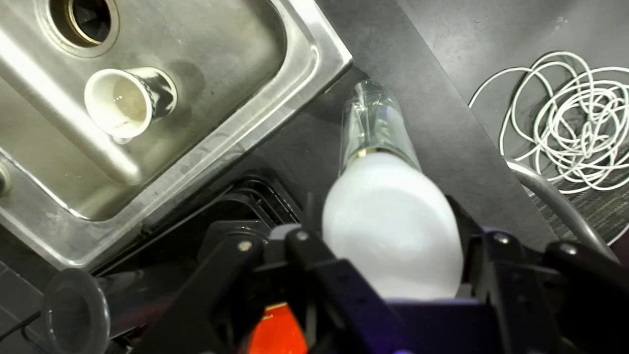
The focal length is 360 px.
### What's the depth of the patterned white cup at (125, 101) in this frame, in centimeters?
Around 48.8 centimeters.

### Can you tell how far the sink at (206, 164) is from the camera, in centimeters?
Around 40.9 centimeters.

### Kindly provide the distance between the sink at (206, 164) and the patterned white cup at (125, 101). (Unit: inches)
Around 7.0 inches.

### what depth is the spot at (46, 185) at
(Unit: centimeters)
Around 45.4 centimeters.

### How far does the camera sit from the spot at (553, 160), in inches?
Around 48.2 inches.

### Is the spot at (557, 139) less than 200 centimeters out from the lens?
Yep.

